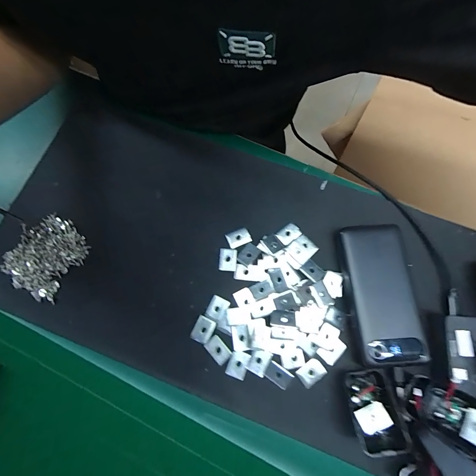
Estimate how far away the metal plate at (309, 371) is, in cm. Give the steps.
Edge pixels: (300, 381), (321, 364)
Real size ≈ 3.0 cm
Size in pixels = √((321 - 300)² + (381 - 364)²) = 27 px
Focal length ≈ 270 px
Depth = focal length · real size / size in pixels = 270 · 3.0 / 27 = 30.0 cm
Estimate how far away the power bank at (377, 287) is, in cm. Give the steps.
Edge pixels: (363, 225), (396, 365)
Real size ≈ 16.5 cm
Size in pixels = √((396 - 363)² + (365 - 225)²) = 144 px
Depth = focal length · real size / size in pixels = 270 · 16.5 / 144 = 30.9 cm
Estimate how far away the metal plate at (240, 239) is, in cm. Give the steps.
Edge pixels: (228, 242), (249, 233)
Real size ≈ 3.0 cm
Size in pixels = √((249 - 228)² + (242 - 233)²) = 23 px
Depth = focal length · real size / size in pixels = 270 · 3.0 / 23 = 35.2 cm
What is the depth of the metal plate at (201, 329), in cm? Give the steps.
Edge pixels: (209, 318), (197, 342)
Real size ≈ 3.0 cm
Size in pixels = √((209 - 197)² + (342 - 318)²) = 27 px
Depth = focal length · real size / size in pixels = 270 · 3.0 / 27 = 30.0 cm
